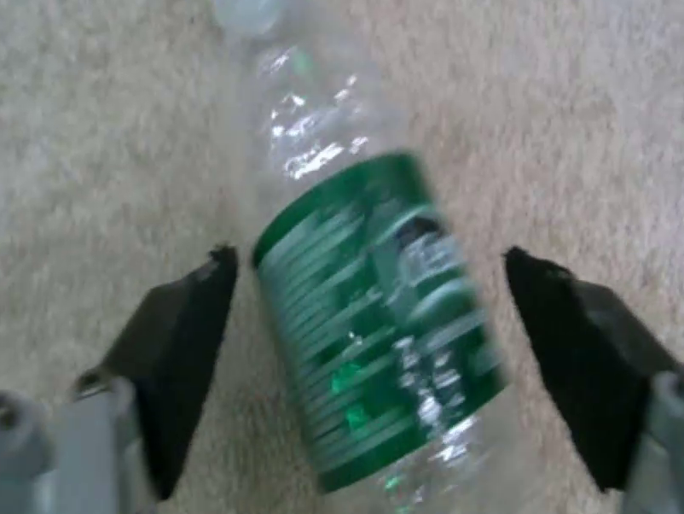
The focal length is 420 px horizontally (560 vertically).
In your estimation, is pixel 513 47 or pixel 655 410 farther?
pixel 513 47

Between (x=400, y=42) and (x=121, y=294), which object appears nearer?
(x=121, y=294)

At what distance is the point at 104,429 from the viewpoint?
0.07 meters

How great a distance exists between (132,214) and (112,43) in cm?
5.1

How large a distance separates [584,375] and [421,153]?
9.4cm

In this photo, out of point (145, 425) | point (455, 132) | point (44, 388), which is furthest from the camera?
point (455, 132)

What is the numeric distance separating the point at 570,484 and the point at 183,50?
0.630 feet

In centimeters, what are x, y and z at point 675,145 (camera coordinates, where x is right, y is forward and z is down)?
(15.8, 19.8, -3.9)

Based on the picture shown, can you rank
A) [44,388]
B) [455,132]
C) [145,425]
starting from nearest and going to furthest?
[145,425] → [44,388] → [455,132]

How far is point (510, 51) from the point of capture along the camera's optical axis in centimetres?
19.0

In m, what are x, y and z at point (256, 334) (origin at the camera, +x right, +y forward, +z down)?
(-0.030, 0.145, 0.020)

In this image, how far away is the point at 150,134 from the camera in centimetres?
15.2

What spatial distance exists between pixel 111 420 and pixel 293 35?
0.397 ft

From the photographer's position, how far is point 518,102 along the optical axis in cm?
18.6

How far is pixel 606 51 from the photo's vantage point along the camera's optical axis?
0.20 m

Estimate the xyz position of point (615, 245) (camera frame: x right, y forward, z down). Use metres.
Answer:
(0.119, 0.181, -0.004)

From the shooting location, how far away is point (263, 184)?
5.87 inches

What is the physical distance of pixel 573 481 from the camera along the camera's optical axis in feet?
0.51

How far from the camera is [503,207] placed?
17.4 cm

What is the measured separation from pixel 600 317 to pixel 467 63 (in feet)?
0.38

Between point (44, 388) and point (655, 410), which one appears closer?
point (655, 410)

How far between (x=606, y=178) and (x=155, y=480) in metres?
0.20

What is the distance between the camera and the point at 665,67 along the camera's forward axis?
0.676 ft
